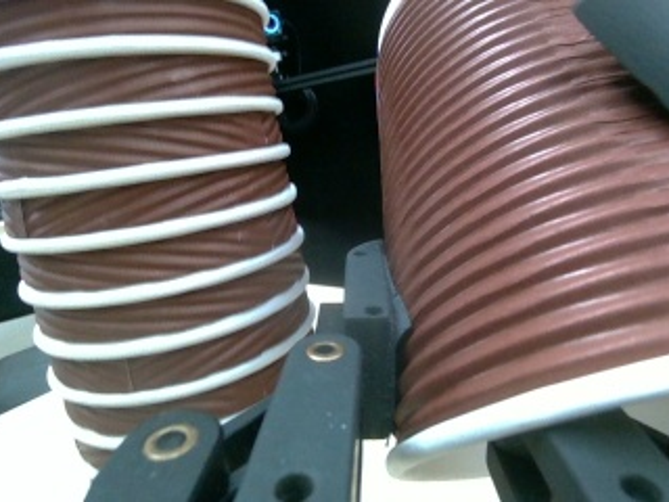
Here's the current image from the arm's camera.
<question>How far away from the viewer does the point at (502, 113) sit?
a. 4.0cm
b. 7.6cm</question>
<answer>b. 7.6cm</answer>
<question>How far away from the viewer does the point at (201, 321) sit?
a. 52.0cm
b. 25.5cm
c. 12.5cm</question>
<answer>c. 12.5cm</answer>
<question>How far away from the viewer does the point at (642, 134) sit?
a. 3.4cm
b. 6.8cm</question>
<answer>b. 6.8cm</answer>
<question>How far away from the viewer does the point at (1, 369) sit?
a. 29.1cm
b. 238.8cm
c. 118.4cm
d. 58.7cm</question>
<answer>c. 118.4cm</answer>
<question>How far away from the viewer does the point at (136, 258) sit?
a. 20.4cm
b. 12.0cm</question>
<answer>b. 12.0cm</answer>
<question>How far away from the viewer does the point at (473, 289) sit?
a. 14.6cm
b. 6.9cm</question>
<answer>b. 6.9cm</answer>
